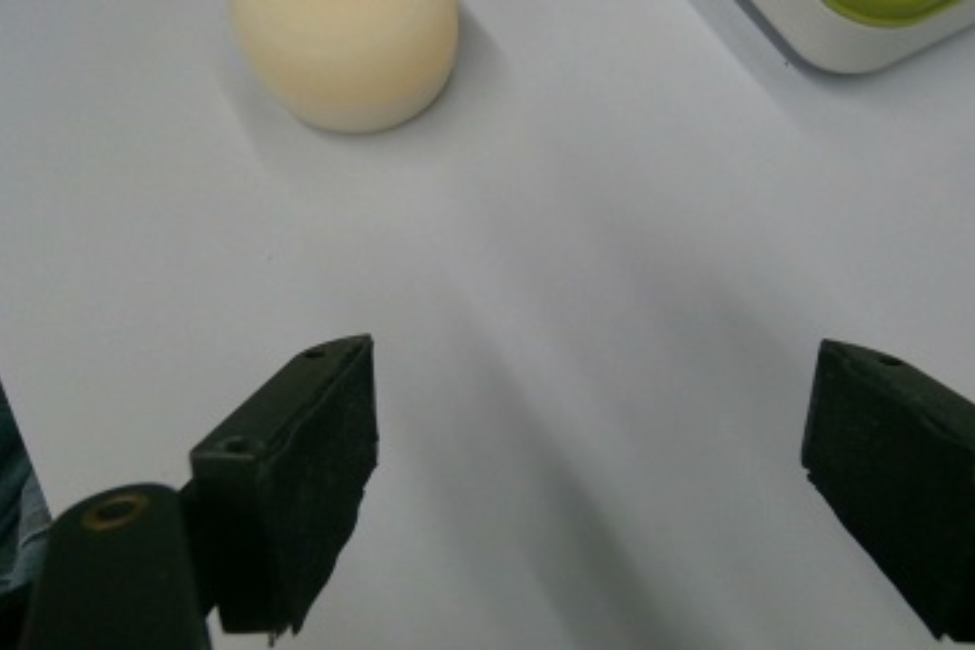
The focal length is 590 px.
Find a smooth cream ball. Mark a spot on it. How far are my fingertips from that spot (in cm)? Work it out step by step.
Where the fingertips would meet: pixel (579, 358), depth ~ 11.2 cm
Smooth cream ball: pixel (353, 58), depth ~ 16.0 cm
Ahead = object depth - fingertip depth = 16.0 - 11.2 = 4.8 cm
Right of the fingertips ~ -5.8 cm
Down from the fingertips ~ -7.9 cm
Distance = sqrt(ahead**2 + right**2 + down**2) = sqrt(4.8**2 + (-5.8)**2 + (-7.9)**2) = 10.9 cm
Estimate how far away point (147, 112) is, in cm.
19.3
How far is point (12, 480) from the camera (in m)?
0.160
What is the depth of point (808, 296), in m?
0.173
